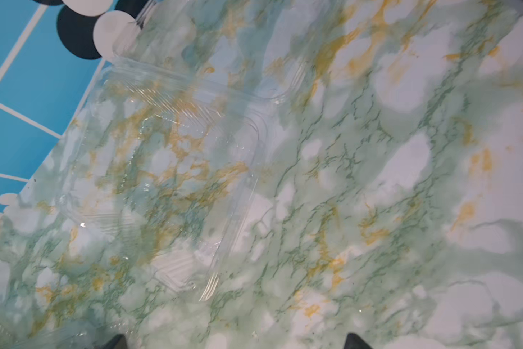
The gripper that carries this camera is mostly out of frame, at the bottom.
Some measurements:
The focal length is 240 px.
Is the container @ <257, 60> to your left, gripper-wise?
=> no
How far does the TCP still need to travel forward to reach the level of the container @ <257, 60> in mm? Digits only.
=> 185
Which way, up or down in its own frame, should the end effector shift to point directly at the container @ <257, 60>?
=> up
